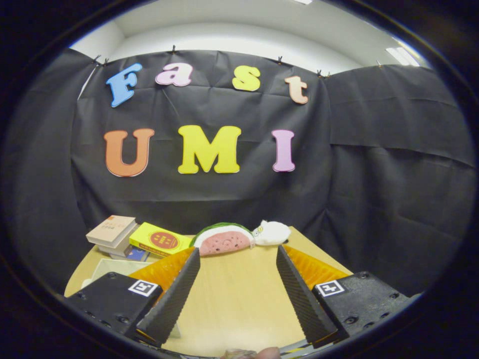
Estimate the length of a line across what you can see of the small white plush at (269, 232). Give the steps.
Real size ~ 18.5 cm
Edges: (252, 232), (290, 232)
Size in pixels = 290 - 252 = 38 px
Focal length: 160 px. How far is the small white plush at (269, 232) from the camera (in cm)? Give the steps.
Distance = focal length * real size / size in pixels = 160 * 18.5 / 38 = 77.9 cm
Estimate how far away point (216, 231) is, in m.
0.65
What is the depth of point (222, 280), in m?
0.47
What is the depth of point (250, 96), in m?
0.89
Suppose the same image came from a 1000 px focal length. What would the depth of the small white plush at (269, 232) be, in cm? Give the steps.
Distance = focal length * real size / size in pixels = 1000 * 18.5 / 38 = 486.8 cm
